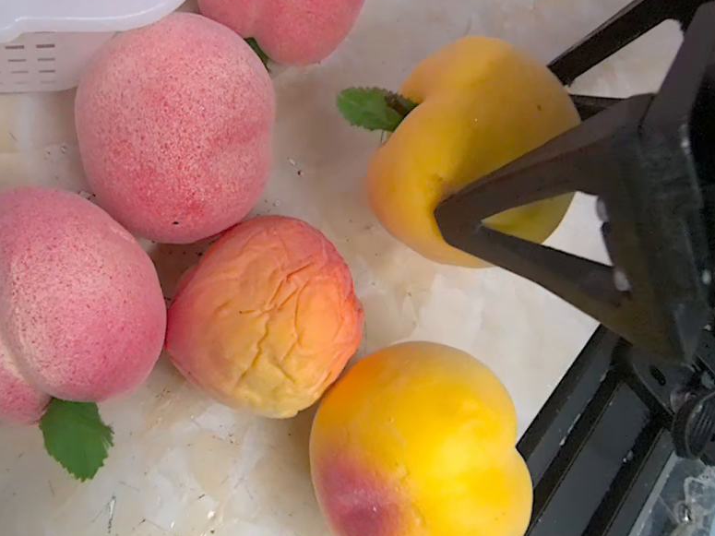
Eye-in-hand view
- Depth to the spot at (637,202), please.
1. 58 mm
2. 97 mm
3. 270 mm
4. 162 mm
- 4
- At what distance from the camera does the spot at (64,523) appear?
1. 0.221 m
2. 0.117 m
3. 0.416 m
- 1
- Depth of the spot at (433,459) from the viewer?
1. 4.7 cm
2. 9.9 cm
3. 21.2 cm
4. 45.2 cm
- 3
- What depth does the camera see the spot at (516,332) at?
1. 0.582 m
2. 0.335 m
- 2
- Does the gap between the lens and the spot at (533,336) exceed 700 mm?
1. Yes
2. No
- 2
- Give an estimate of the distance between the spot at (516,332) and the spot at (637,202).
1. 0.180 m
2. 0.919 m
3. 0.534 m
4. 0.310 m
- 1
